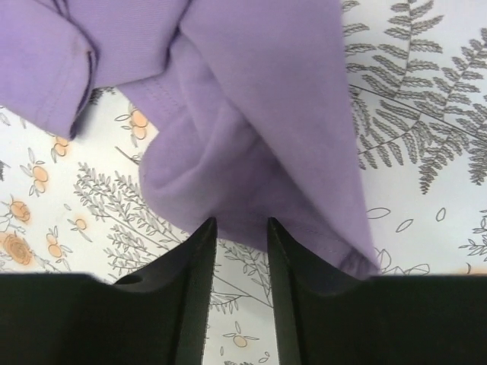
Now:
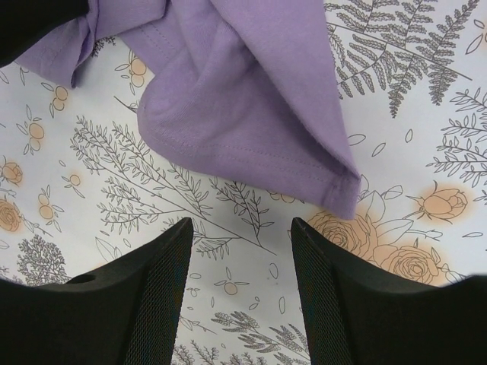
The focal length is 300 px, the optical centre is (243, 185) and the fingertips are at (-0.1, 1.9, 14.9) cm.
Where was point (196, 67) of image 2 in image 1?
[200, 135]
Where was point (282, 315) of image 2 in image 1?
out of view
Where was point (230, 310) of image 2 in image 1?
[239, 360]
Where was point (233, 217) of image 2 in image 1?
[243, 277]
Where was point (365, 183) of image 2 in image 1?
[387, 259]
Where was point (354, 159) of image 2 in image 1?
[375, 235]
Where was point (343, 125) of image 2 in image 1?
[364, 203]
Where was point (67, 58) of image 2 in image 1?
[65, 109]
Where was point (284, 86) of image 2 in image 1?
[297, 168]
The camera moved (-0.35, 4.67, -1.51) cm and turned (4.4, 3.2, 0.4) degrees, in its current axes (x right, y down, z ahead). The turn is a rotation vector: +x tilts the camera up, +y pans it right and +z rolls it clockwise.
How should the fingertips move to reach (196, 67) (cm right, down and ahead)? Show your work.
In image 1: (200, 135)
Lens distortion: small
Without the rotation = (200, 135) rotated by (-4.4, -3.2, -0.4) degrees = (183, 158)
Parallax in y = 158 - 67 = 91 px
Pixels from centre = 158 - 185 = -27 px
Depth = (focal length * move down - pixels from centre * move ahead) / parallax = (300 * 4.67 - (-27) * (-1.51)) / 91 = (1401 - 40.77) / 91 = 1360.23 / 91 = 14.9 cm
Right of the camera = (x - centre x) * depth / focal length = (196 - 243) * 14.9 / 300 = -2.3 cm
Down from the camera = (y - centre y) * depth / focal length = (67 - 185) * 14.9 / 300 = -5.9 cm
Offset = (right, down, depth) - fingertips = (-2.3, -5.9, 14.9) - (-0.1, 1.9, 14.9) = (-2.2, -7.8, 0.0) cm
If I closed now, would that point be between the fingertips? no
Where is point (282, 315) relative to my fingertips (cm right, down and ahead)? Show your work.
In image 1: out of view, so can't triangulate
Depth by eye ~ 19.2 cm
Right of the camera = (x - centre x) * depth / focal length = (282 - 243) * 19.2 / 300 = 2.5 cm
Down from the camera = (y - centre y) * depth / focal length = (315 - 185) * 19.2 / 300 = 8.3 cm
Offset = (right, down, depth) - fingertips = (2.5, 8.3, 19.2) - (-0.1, 1.9, 14.9) = (2.6, 6.4, 4.3) cm
If I closed now, would that point be between the fingertips? no
